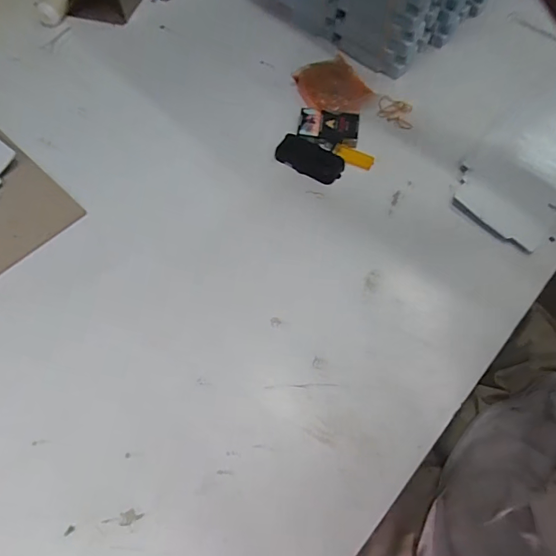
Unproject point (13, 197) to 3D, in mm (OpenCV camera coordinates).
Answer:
(-387, -119, 620)

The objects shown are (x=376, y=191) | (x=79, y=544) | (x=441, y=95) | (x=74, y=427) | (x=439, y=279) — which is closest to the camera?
(x=79, y=544)

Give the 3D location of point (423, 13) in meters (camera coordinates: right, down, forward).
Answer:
(0.219, -0.396, 0.634)

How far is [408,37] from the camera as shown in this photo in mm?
660

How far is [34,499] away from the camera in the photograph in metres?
0.45

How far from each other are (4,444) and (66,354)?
11.3cm

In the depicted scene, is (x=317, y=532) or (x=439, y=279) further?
(x=439, y=279)

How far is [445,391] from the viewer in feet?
1.64

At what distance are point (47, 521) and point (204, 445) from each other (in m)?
0.17

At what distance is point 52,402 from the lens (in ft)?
1.62

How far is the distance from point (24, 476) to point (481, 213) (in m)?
0.65

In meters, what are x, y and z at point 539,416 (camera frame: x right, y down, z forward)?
(0.295, 0.156, 0.476)

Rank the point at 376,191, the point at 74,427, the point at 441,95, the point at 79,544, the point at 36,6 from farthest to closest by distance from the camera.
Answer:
the point at 36,6, the point at 441,95, the point at 376,191, the point at 74,427, the point at 79,544

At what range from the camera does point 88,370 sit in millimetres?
510

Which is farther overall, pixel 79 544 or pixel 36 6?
pixel 36 6

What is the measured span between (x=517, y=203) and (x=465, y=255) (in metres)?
0.12

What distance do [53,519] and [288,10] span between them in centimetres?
84.0

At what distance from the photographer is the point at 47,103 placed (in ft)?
2.32

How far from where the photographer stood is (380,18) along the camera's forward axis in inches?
28.78

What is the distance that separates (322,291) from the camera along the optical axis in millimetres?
558

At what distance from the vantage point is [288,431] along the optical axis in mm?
480

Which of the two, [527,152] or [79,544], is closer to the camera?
[79,544]

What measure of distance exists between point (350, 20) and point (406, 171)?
0.31 meters
